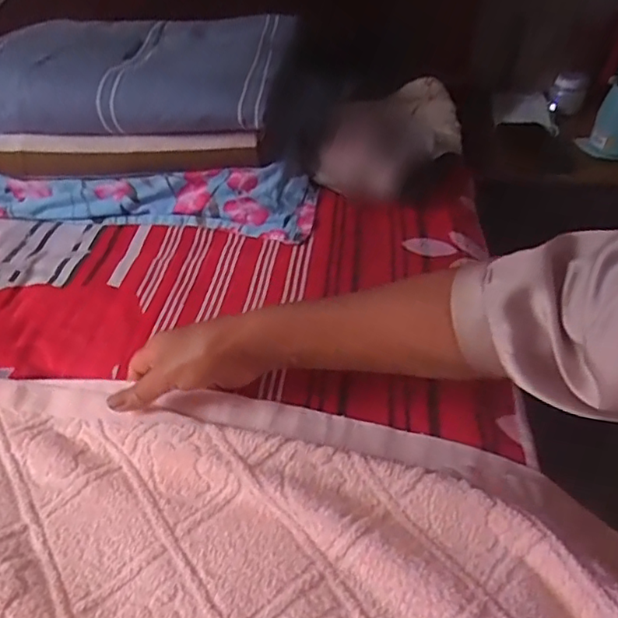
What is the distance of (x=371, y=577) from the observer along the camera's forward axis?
1.211ft

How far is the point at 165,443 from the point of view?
17.28 inches

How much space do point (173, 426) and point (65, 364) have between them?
0.555 feet

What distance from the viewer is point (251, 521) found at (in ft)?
1.32

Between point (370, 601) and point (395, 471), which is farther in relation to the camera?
point (395, 471)

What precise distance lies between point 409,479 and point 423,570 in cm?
6.3

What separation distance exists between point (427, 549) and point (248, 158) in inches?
20.58

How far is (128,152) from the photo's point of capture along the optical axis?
2.472 ft

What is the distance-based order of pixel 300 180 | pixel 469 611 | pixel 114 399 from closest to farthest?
pixel 469 611 → pixel 114 399 → pixel 300 180

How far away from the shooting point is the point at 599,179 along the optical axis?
1002 mm

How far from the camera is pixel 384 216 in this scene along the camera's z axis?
29.14 inches

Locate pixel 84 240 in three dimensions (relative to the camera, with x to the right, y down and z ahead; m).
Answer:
(-0.270, -0.081, 0.718)

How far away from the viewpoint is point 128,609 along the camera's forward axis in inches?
14.23

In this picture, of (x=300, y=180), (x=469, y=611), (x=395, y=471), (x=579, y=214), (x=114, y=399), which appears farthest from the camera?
(x=579, y=214)

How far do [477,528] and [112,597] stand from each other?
9.81 inches

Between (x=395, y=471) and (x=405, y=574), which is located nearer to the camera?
(x=405, y=574)

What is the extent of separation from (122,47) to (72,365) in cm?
46.0

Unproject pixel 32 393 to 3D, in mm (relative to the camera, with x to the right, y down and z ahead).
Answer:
(-241, 74, 514)

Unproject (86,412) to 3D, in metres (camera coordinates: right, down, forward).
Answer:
(-0.186, 0.086, 0.489)

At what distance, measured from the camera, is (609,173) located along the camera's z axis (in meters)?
1.00

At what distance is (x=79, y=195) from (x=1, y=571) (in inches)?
19.30

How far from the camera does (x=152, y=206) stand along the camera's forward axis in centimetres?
73.9

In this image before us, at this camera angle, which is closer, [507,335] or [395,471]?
[507,335]
